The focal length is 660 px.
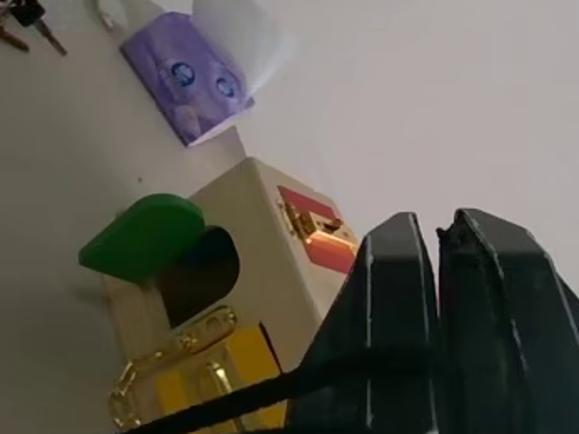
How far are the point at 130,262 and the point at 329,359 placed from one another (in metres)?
0.326

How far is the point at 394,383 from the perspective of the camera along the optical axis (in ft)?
0.209

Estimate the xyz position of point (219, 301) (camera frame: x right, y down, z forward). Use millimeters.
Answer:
(-37, 45, 363)

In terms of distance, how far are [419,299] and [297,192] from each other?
0.339 meters

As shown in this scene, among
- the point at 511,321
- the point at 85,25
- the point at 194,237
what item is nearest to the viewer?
the point at 511,321

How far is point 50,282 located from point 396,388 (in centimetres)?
35.1

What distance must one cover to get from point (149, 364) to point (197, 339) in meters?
0.033

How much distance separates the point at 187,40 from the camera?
0.619m

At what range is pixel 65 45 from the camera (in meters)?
0.545

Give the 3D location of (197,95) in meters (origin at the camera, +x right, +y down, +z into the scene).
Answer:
(-0.084, -0.112, 0.613)

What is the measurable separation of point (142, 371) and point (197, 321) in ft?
0.135

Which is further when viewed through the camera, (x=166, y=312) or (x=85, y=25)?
(x=85, y=25)

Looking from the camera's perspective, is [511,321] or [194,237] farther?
[194,237]

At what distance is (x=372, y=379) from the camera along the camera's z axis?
64 millimetres

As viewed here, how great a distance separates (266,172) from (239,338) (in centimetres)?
9.7

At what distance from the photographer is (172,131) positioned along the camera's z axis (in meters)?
0.636

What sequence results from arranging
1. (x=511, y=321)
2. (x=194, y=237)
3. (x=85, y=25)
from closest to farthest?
1. (x=511, y=321)
2. (x=194, y=237)
3. (x=85, y=25)

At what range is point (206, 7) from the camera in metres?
0.602

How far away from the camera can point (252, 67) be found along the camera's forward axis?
0.624 m

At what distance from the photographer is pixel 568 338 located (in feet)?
0.209

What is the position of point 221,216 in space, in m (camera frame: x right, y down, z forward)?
(-0.038, -0.001, 0.381)

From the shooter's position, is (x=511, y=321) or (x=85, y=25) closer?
(x=511, y=321)

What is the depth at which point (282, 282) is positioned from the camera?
0.346 m
